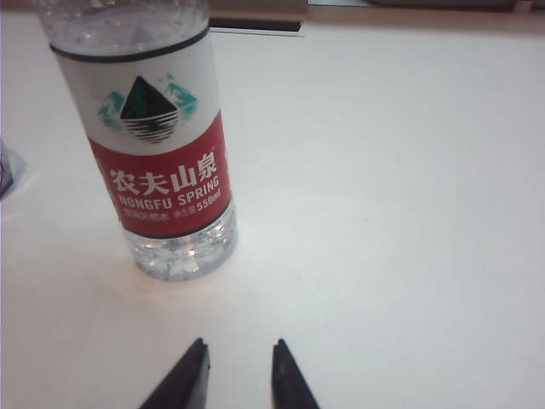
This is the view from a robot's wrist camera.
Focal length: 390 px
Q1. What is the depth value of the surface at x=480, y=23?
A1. 21.6 in

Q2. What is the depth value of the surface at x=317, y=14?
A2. 23.5 in

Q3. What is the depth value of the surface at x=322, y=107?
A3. 14.6 in

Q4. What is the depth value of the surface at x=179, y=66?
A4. 5.7 in

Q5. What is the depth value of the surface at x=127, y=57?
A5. 5.3 in

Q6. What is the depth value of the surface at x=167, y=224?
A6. 7.4 in

